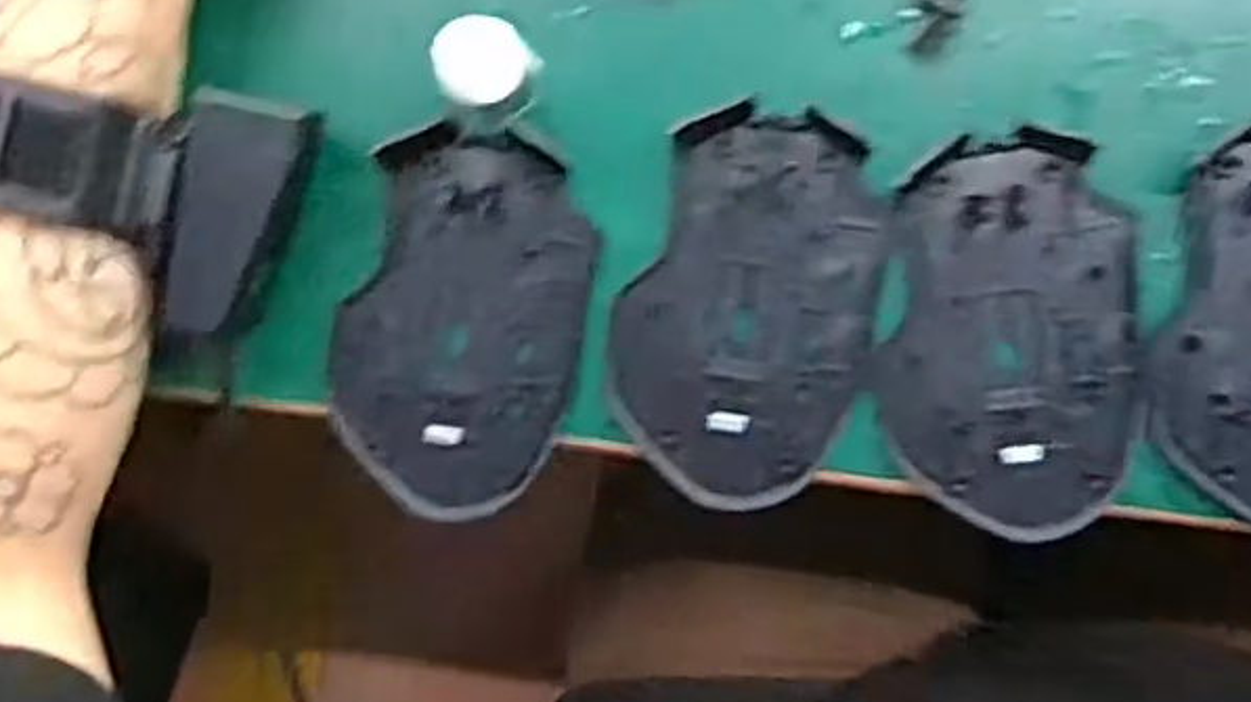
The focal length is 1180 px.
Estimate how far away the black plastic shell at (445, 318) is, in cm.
35.9
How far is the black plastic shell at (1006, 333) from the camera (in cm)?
34.4
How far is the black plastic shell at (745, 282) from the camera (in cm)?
35.0
